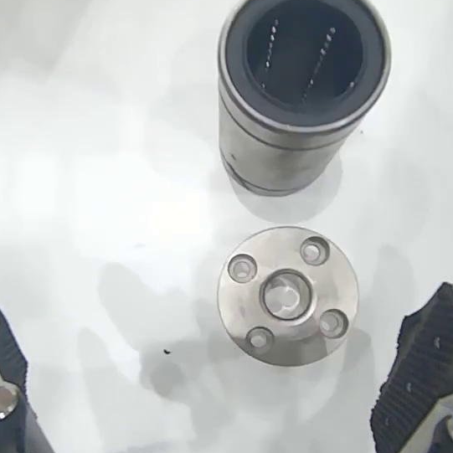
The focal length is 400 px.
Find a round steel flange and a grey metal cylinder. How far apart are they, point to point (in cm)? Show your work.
Round steel flange: at (286, 304), depth ≈ 17.5 cm
Grey metal cylinder: at (300, 84), depth ≈ 15.1 cm
Offset across the image ≈ 8.6 cm
Depth offset = 17.5 - 15.1 = 2.4 cm
Straight-line distance = √(offset across the image² + depth offset²) = √(8.6² + 2.4²) = 8.9 cm
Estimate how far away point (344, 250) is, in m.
0.186
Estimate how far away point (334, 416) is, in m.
0.183
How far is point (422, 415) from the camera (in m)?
0.078
